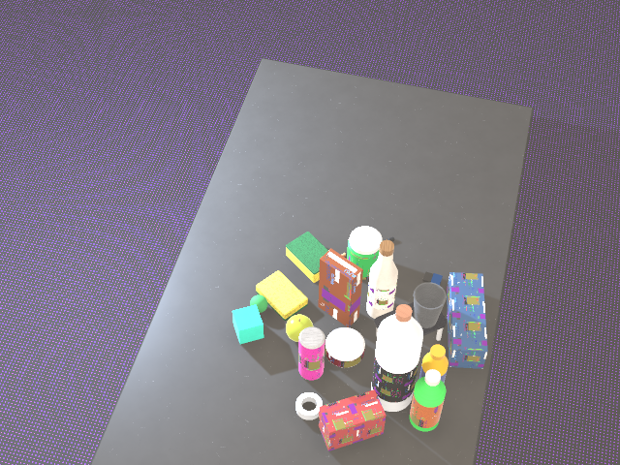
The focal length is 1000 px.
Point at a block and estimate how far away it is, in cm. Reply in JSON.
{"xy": [248, 324], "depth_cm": 214.1}
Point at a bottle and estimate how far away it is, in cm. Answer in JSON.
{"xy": [396, 358], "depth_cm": 191.0}
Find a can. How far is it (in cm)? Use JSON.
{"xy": [345, 347], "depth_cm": 213.0}
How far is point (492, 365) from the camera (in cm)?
286.7
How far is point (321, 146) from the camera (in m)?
2.538
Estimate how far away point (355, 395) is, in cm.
200.6
